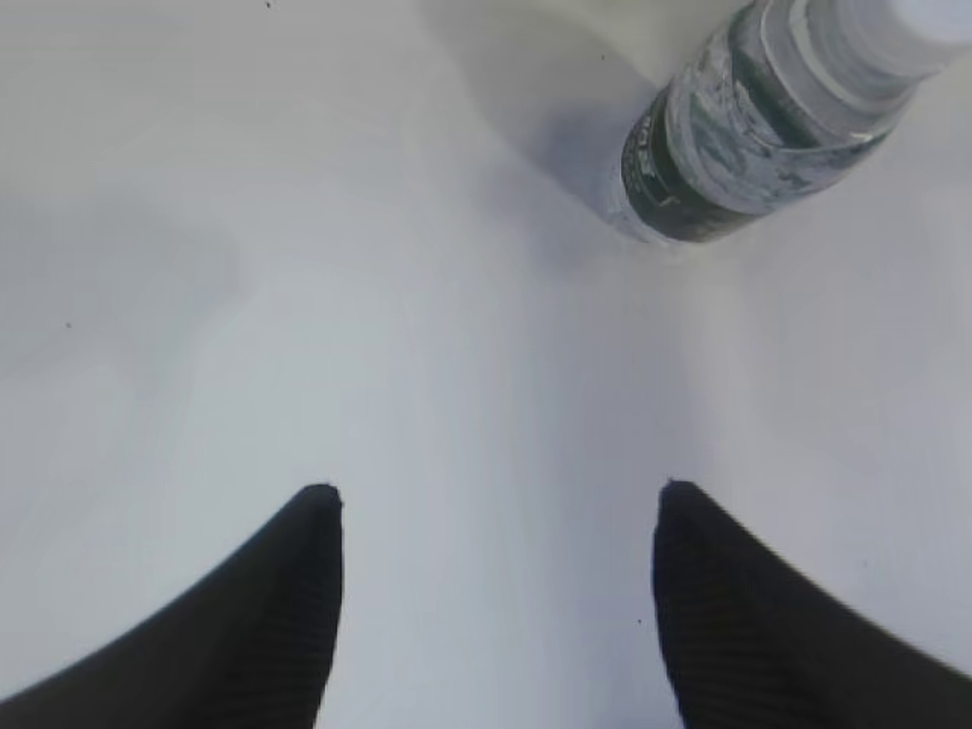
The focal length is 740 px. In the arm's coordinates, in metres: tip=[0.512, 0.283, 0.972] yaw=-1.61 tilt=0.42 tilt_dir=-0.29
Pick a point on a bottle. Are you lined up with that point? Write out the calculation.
Bottle: at (801, 84)
Spot straight below the gripper: (444, 432)
Error right in the picture ≈ 0.080 m
Error up in the picture ≈ 0.097 m
Picture right, in the arm's axes = (cos(yaw), sin(yaw)) = (cos(-1.61), sin(-1.61)) = (-0.039, -0.999)
Picture up, in the arm's axes = (-sin(yaw), cos(yaw)) = (0.999, -0.039)
Move = error right × picture right + error up × picture up = 0.080 × (-0.039, -0.999) + 0.097 × (0.999, -0.039) = (0.094, -0.084) m
Goal = tip + move = (0.512, 0.283) + (0.094, -0.084) = (0.606, 0.199) m
Length of the move = √(0.094² + (-0.084)²) = 0.126 m
Lined up (within 0.02 m)? 0.126 ≥ 0.02, so no
